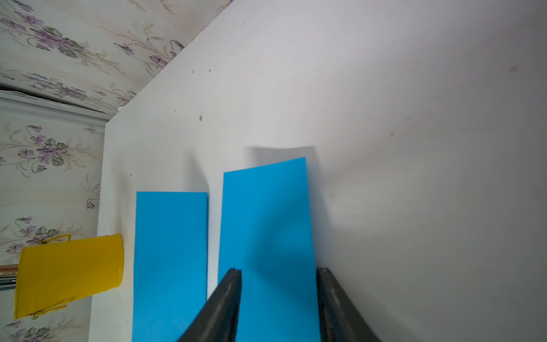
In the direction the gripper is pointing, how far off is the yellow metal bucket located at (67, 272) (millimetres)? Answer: I'd say 132 mm.
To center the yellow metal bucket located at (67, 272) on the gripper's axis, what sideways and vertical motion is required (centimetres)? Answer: Shift 32.1 cm left and 17.5 cm down.
